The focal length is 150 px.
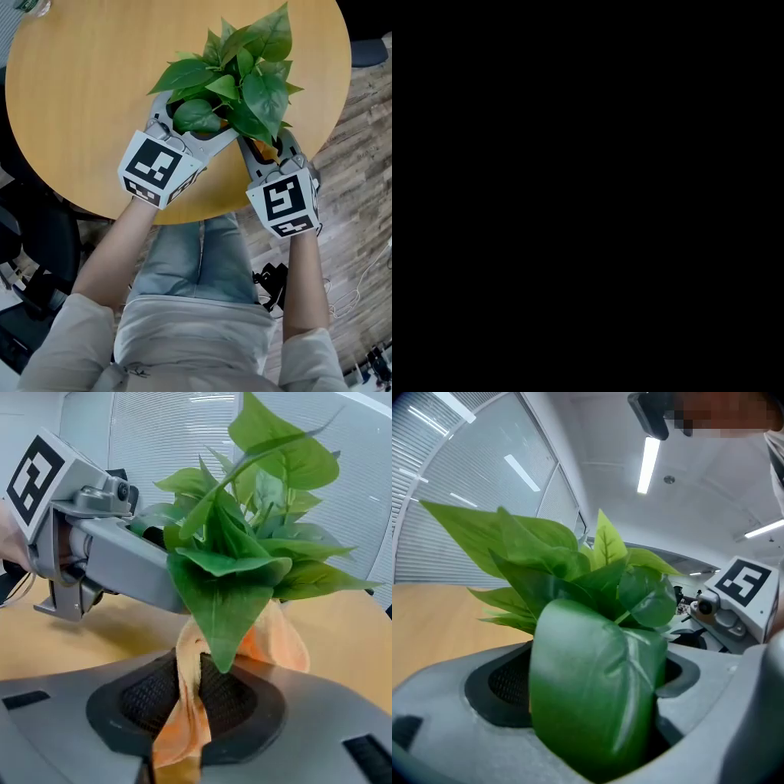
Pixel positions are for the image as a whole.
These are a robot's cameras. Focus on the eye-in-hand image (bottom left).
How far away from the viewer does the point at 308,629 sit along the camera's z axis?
0.782ft

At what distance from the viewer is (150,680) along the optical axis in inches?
3.00

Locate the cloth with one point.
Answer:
(280, 643)

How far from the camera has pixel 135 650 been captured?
0.589 feet

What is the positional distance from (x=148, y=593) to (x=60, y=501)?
97mm

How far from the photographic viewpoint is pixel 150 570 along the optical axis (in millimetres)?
87

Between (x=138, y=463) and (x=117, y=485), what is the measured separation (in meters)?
1.226

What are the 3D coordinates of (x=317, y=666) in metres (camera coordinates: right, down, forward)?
(0.169, 0.114, 0.176)

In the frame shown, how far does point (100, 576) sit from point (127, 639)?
127 millimetres

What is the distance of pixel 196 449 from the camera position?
0.765 m

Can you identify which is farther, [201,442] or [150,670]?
[201,442]

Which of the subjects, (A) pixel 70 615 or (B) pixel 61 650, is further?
(B) pixel 61 650

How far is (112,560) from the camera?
0.088 metres

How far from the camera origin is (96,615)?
21.7cm

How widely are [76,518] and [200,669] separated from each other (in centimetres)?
13.8

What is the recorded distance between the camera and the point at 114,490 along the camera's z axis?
0.123 metres

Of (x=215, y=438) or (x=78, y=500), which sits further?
(x=215, y=438)

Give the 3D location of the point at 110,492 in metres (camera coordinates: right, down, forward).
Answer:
(-0.084, -0.093, 0.120)
